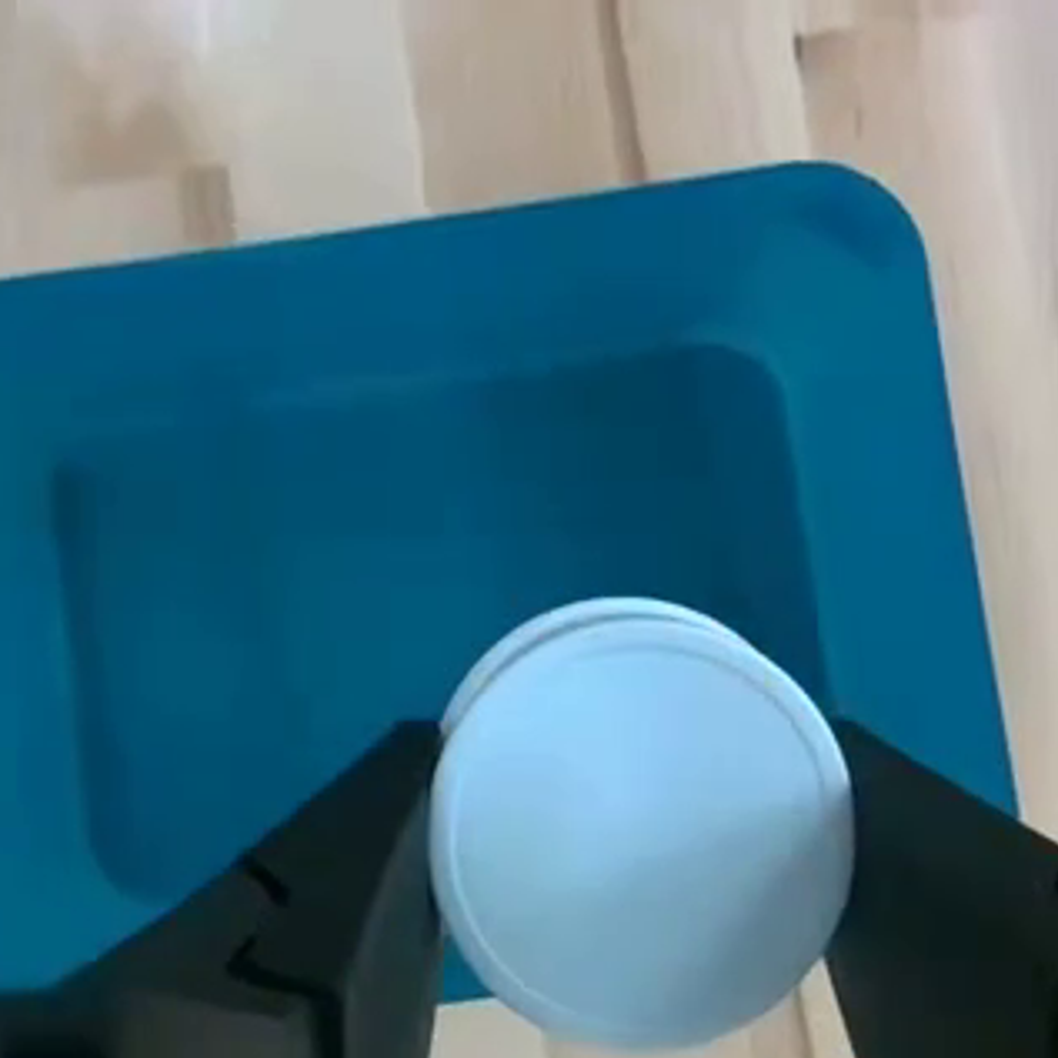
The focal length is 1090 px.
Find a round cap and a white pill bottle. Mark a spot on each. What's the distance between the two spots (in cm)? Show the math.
Round cap: pixel (482, 832), depth: about 9.0 cm
White pill bottle: pixel (645, 829), depth: about 9.1 cm
Gap across the image: about 1.4 cm
Depth gap = 9.1 - 9.0 = 0.1 cm
Distance = sqrt(gap across the image^2 + depth gap^2) = sqrt(1.4^2 + 0.1^2) = 1.4 cm
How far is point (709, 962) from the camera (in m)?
0.092
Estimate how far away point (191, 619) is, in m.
0.245
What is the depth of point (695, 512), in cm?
24.6
